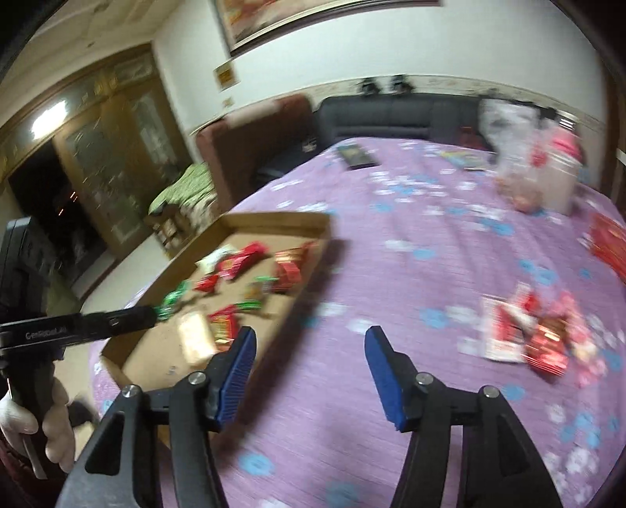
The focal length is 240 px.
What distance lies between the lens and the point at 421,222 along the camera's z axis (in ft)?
1.007

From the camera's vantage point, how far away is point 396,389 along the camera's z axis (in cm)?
7.1

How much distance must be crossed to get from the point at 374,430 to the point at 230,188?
1.448 metres

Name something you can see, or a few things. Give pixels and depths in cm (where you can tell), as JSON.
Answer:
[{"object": "purple flowered cloth", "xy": [411, 242], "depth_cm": 28.4}, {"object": "clear plastic bag", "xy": [524, 156]}]

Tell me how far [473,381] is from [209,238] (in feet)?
1.309

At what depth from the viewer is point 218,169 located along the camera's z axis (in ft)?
4.091

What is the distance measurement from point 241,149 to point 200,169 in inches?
59.54

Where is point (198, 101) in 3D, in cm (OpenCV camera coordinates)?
(-135.8, -206.6, 219.9)

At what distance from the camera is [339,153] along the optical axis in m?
0.576

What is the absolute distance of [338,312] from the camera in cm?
23.8

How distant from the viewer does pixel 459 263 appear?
240mm

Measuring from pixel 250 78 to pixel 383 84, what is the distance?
1.281 m

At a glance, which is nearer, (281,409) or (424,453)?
(424,453)

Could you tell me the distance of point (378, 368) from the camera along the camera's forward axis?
93 mm

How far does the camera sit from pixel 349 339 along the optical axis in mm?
213

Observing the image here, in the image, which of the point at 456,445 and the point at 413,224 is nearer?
the point at 456,445

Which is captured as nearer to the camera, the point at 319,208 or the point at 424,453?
the point at 424,453

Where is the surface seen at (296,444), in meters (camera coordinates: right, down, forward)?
(-0.009, 0.136, 0.150)
